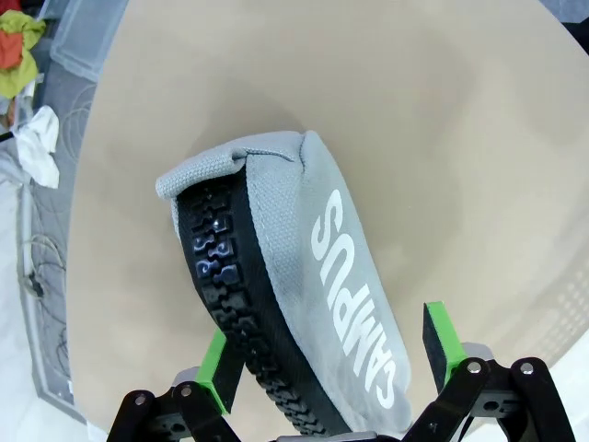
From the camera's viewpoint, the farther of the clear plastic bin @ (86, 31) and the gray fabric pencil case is the clear plastic bin.
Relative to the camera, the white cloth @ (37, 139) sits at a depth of 100cm.
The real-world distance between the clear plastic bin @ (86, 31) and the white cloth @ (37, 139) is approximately 46cm.
